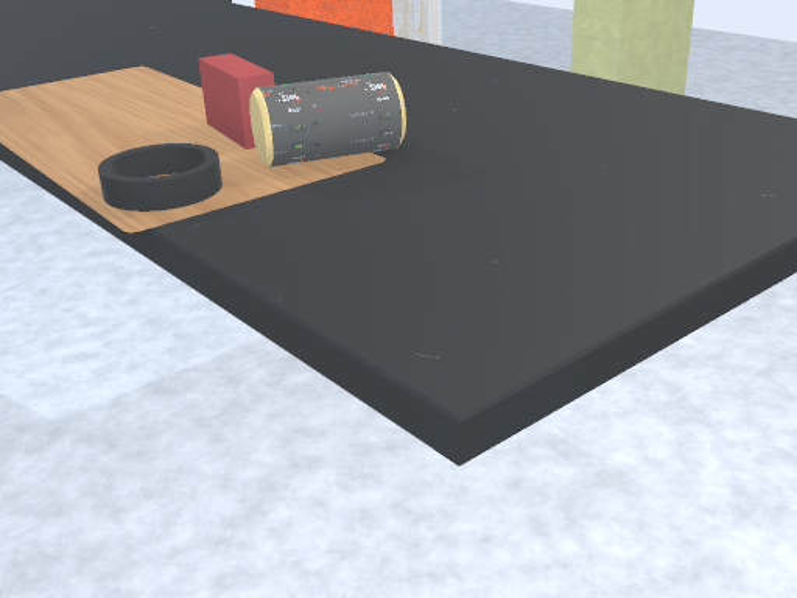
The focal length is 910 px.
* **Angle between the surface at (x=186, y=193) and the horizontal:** 90°
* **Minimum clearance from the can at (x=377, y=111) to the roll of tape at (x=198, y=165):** 4cm
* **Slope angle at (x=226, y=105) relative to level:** 90°
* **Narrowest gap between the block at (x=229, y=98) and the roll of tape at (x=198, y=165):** 6cm
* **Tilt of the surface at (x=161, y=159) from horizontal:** 90°
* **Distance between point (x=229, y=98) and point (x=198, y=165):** 10cm
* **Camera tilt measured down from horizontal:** 27°
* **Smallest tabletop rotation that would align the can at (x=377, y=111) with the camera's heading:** 71°
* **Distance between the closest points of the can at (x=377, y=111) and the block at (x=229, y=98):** 2cm
